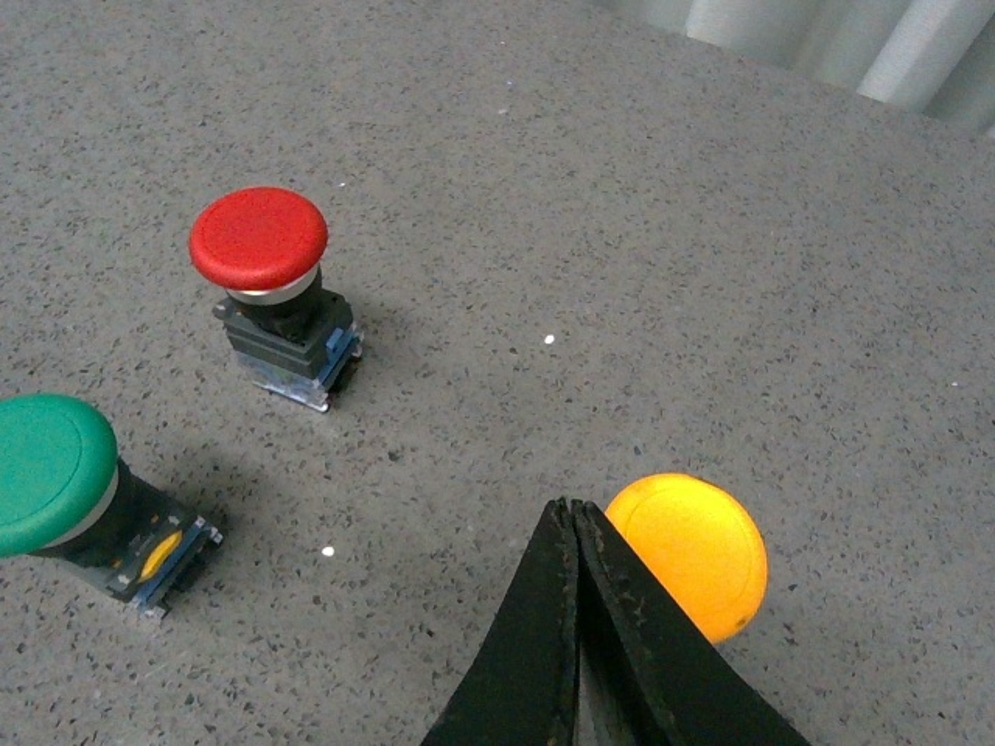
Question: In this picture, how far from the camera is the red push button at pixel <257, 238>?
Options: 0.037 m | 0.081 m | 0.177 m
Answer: 0.177 m

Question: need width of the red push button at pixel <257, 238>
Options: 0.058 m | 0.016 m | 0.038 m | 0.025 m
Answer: 0.038 m

